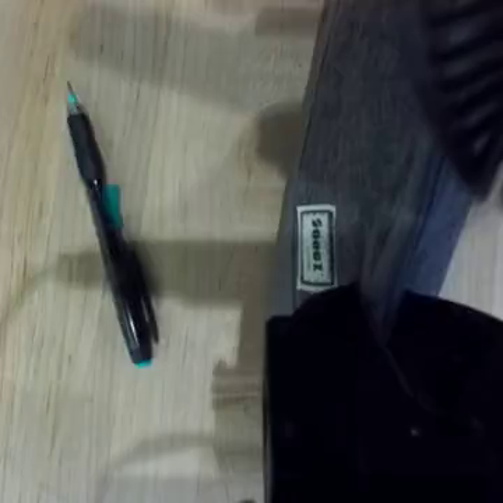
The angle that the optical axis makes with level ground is 84°.
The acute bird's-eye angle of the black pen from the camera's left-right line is 72°.
